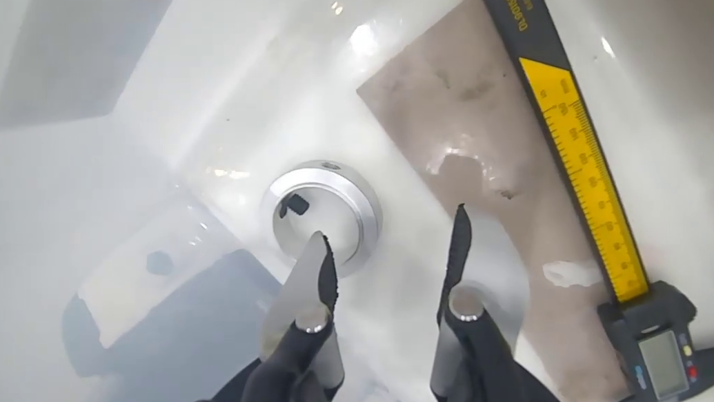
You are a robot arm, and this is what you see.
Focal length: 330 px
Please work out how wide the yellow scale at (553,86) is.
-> 1.4 centimetres
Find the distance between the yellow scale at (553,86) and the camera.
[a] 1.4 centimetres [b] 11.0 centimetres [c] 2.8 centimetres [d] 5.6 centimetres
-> [b]
